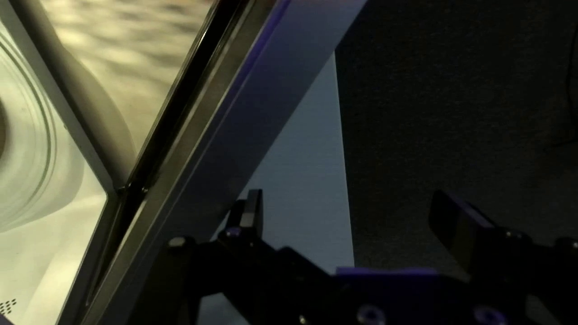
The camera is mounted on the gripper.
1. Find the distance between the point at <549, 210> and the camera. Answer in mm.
Around 2327 millimeters.
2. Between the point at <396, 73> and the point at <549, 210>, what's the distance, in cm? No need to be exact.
Just about 185 centimeters.
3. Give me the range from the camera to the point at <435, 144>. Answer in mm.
1766 millimeters.
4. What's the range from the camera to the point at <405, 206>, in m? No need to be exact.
Its depth is about 1.96 meters.
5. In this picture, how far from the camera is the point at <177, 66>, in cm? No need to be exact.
34 centimeters, roughly.
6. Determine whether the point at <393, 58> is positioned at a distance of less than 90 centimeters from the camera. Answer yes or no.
No.
